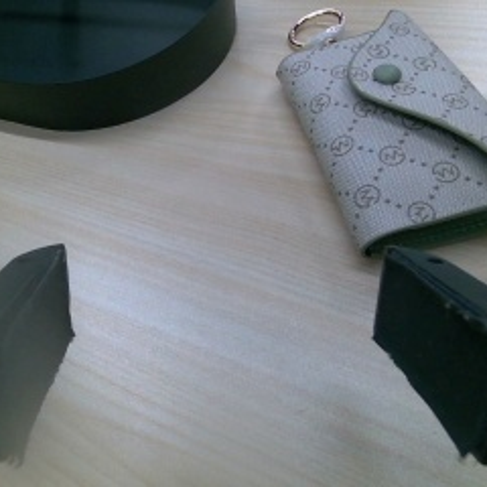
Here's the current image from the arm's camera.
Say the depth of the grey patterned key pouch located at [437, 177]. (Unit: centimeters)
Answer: 14.9cm.
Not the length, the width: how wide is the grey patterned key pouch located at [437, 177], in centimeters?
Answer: 6.1cm.
